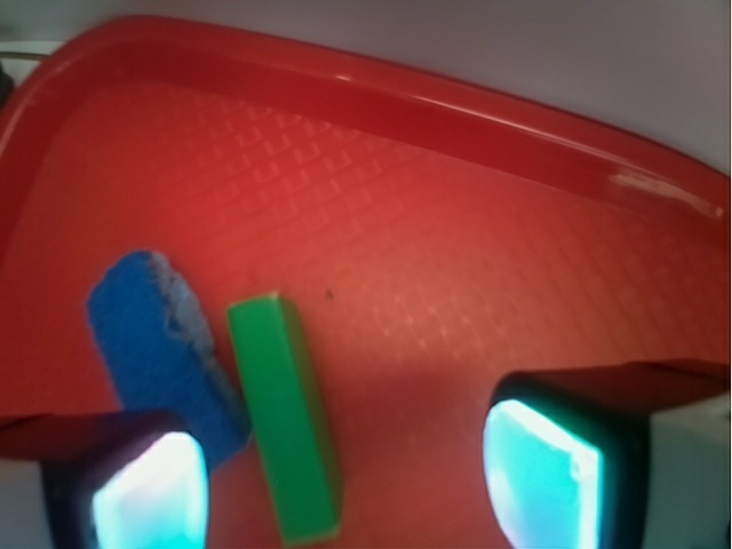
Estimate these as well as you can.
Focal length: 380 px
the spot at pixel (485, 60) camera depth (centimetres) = 11.3
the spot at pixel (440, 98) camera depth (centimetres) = 12.3
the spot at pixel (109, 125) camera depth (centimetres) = 14.6
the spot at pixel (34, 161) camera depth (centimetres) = 14.4
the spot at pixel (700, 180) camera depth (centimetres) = 11.7
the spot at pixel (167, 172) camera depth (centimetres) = 14.1
